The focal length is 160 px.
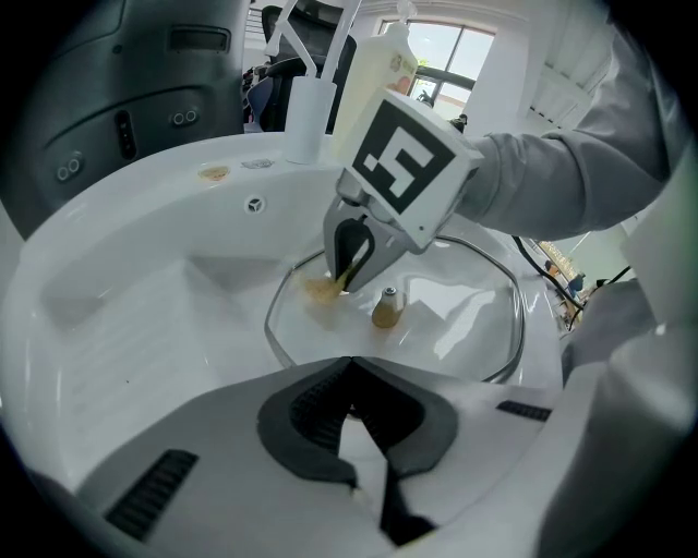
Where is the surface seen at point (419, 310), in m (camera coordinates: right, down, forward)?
(0.125, 0.059, 0.280)

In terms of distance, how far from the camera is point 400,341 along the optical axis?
0.236m

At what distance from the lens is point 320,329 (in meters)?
0.220

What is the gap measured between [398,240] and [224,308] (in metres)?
0.201

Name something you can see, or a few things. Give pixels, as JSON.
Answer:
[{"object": "glass pot lid", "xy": [458, 311]}, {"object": "dark appliance", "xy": [132, 88]}, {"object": "cup", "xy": [308, 114]}, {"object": "white bottle", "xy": [376, 67]}, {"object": "white sink", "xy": [143, 295]}]

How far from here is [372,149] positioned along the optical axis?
8.2 cm

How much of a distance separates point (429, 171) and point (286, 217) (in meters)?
0.198

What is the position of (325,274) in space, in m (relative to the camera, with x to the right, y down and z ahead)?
(-0.044, -0.006, 0.294)

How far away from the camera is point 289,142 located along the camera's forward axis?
176 mm

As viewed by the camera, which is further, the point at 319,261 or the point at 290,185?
the point at 319,261

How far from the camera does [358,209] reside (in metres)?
0.154

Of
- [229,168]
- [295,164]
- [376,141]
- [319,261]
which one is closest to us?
[376,141]

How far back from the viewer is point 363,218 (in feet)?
0.514

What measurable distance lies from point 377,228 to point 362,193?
4.4cm

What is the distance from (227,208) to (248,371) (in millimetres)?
171

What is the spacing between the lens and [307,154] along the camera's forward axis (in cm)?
18.9

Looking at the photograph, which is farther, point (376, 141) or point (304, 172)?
point (304, 172)

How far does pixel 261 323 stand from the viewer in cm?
18.8
